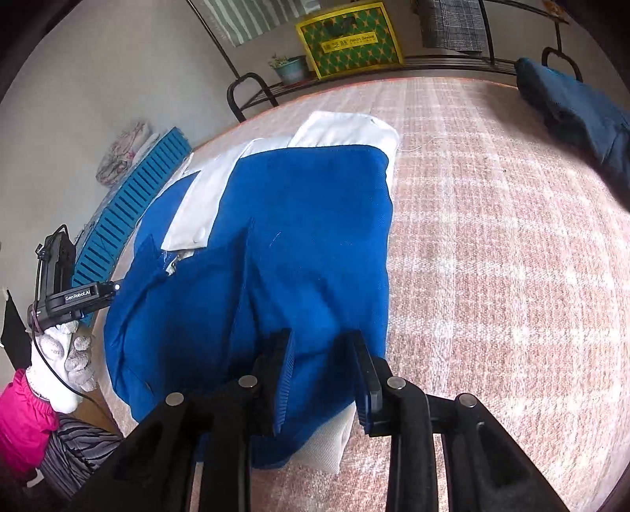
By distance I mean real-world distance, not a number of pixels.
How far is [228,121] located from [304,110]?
1523mm

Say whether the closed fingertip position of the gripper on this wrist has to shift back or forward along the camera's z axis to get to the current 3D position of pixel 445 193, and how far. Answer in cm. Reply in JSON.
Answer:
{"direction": "forward", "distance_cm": 3.9}

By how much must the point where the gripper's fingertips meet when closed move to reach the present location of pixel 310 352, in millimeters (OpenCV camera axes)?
(-3, 0, -17)

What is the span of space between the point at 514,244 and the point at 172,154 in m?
2.187

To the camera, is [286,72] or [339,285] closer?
[339,285]

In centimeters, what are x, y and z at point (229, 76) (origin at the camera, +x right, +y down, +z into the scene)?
(-54.9, -128.7, 109.4)

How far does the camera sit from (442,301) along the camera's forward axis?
0.413 feet

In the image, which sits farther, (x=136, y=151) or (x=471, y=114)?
(x=136, y=151)

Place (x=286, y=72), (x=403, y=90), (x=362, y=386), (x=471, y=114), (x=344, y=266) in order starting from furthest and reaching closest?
(x=286, y=72) > (x=403, y=90) > (x=471, y=114) > (x=344, y=266) > (x=362, y=386)

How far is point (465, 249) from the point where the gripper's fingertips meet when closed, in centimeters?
11.3

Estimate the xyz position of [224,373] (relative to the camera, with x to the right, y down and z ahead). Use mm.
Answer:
(-48, 52, 117)

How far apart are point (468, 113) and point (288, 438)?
14.06 inches

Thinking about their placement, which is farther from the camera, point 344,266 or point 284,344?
point 344,266

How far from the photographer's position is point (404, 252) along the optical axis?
0.519 feet

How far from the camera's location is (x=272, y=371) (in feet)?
0.269

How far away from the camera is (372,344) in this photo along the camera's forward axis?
0.110 meters

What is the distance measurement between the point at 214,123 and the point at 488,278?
199.3 centimetres

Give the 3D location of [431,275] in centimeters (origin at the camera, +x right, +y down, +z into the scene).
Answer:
(7.2, -0.1, 13.9)

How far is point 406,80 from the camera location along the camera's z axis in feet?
0.968

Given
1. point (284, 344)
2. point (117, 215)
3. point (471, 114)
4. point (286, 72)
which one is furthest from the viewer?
point (117, 215)

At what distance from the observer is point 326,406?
0.351 ft

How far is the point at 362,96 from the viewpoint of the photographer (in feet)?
1.004

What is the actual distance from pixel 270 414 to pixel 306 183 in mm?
148

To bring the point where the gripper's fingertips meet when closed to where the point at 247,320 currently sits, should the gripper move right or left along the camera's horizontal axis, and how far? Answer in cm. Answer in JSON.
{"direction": "left", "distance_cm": 3.6}

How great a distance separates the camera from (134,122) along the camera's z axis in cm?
134.6

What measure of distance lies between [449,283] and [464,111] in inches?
9.62

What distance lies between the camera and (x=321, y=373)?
0.362ft
